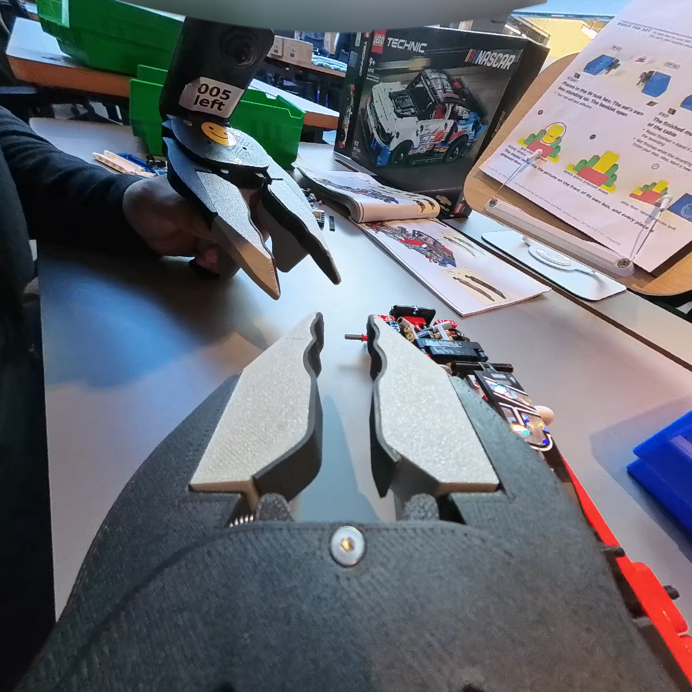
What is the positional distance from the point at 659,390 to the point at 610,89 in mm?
404

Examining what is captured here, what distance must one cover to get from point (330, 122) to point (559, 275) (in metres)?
0.772

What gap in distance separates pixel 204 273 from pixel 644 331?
1.895 ft

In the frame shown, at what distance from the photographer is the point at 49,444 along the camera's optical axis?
0.531 ft

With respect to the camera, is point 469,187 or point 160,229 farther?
point 469,187

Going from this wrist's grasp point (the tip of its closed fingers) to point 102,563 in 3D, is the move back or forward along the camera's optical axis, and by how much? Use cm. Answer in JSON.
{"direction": "back", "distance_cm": 10.2}

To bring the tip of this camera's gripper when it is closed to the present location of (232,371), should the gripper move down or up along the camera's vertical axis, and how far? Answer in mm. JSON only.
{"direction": "down", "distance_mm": 34}

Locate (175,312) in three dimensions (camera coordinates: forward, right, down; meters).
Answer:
(0.255, -0.150, -0.030)

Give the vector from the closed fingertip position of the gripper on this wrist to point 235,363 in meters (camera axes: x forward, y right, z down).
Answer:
(0.075, -0.086, 0.028)

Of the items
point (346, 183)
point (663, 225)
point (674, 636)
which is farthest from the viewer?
point (346, 183)

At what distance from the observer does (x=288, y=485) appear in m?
0.069

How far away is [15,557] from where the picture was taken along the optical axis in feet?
0.436

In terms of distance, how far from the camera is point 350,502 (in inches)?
6.74

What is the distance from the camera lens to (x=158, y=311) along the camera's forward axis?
0.823 feet

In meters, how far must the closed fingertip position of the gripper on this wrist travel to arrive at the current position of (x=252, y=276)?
0.080

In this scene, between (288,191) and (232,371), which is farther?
(288,191)

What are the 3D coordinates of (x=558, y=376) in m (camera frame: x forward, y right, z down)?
(0.296, 0.217, 0.031)

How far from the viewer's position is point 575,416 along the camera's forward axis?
0.260m

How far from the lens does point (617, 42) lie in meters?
0.394

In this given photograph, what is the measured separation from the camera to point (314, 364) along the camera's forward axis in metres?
0.116

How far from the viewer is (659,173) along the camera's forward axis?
0.362 m

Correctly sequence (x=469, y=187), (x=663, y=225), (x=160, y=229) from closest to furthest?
(x=160, y=229) → (x=663, y=225) → (x=469, y=187)

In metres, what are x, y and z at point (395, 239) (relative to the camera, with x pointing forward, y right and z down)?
(0.453, 0.078, -0.166)

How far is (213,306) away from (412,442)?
248 millimetres

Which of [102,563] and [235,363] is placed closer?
[102,563]

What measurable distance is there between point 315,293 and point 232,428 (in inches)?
9.98

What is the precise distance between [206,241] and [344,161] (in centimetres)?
65.4
